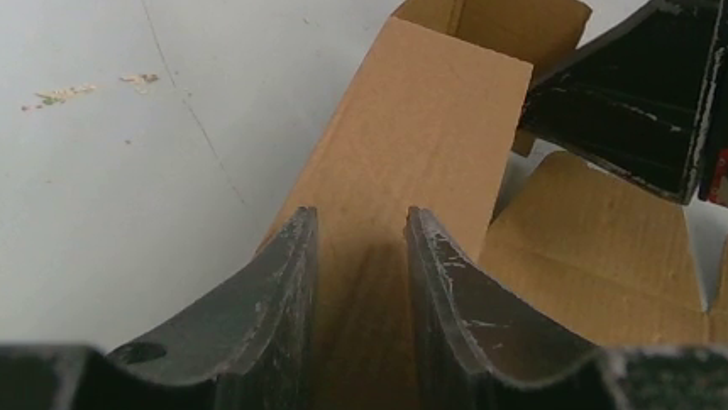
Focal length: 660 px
1. From the camera, how far is the box near (x=419, y=134)? A rough figure will do.
7in.
2. You're trying to reach the box near (x=419, y=134). Move left or right?
Right.
